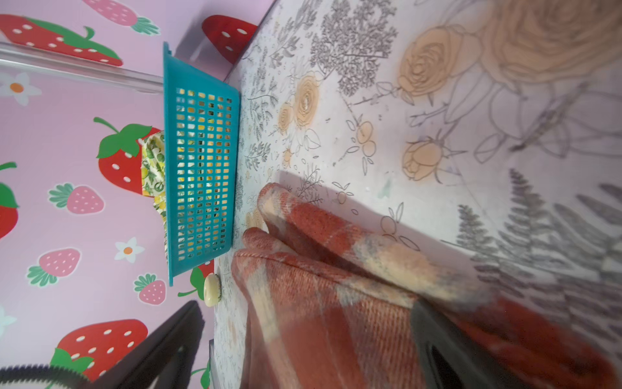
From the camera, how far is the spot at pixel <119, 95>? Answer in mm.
Approximately 544mm

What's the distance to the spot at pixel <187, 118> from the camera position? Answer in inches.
Approximately 12.2in

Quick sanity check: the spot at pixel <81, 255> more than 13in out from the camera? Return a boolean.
True

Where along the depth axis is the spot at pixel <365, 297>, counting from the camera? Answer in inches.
Approximately 4.2in

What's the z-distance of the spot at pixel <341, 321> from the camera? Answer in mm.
Approximately 113mm

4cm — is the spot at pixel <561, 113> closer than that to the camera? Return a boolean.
False

